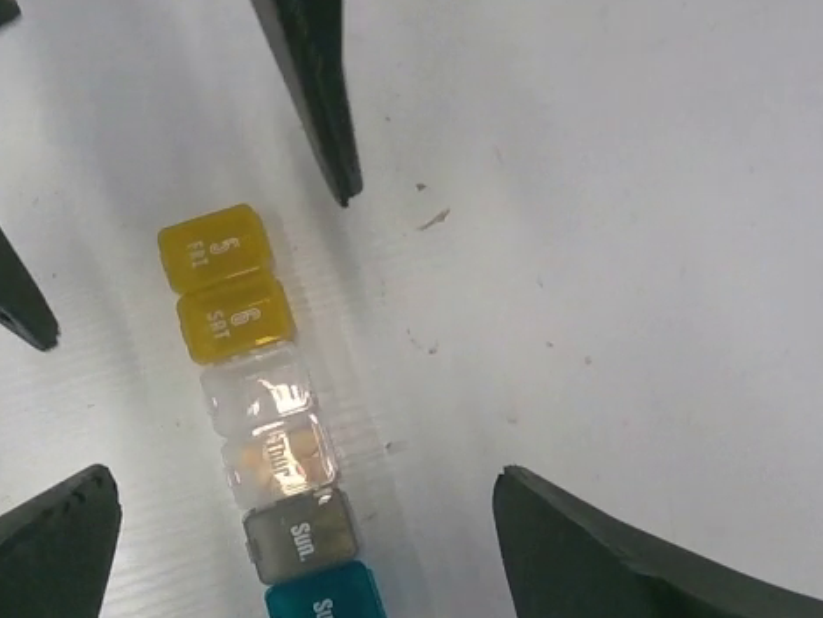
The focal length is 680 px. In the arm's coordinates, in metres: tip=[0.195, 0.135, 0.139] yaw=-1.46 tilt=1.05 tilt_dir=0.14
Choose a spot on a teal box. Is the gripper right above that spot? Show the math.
Teal box: at (330, 611)
Going straight down, the gripper lands at: (327, 498)
Offset right in the image ~ 0.002 m
Offset up in the image ~ -0.040 m
Image right, in the arm's axes = (cos(yaw), sin(yaw)) = (cos(-1.46), sin(-1.46)) = (0.111, -0.994)
Image up, in the arm's axes = (-sin(yaw), cos(yaw)) = (0.994, 0.111)
Move = offset right * image right + offset up * image up = 0.002 * (0.111, -0.994) + (-0.040) * (0.994, 0.111) = (-0.040, -0.006) m
Goal = tip + move = (0.195, 0.135) + (-0.040, -0.006) = (0.155, 0.129) m
Distance to move = sqrt((-0.040)**2 + (-0.006)**2) = 0.040 m
Lined up (within 0.02 m)? 0.040 >= 0.02, so no
